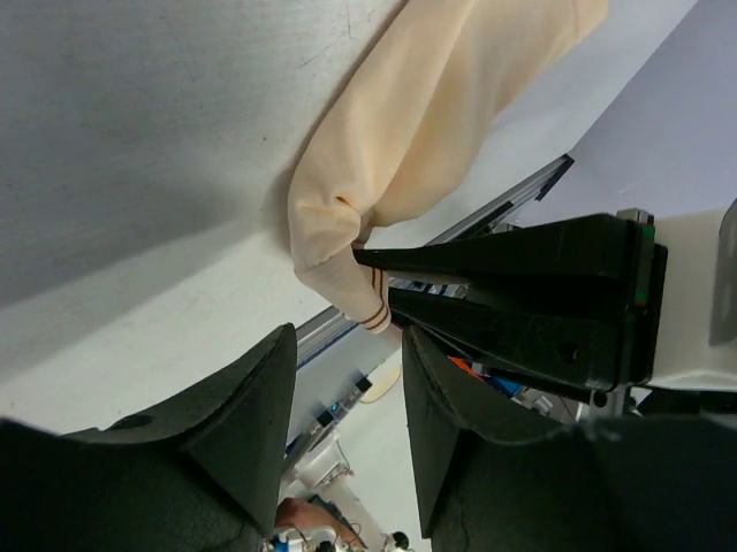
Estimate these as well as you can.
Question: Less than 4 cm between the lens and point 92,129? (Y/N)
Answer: N

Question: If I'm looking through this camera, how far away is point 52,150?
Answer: Roughly 9.1 cm.

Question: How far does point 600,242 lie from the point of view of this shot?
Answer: I'd say 15.3 cm.

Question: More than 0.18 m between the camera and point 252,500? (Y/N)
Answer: N

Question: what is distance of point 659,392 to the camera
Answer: Estimated at 24.3 cm.

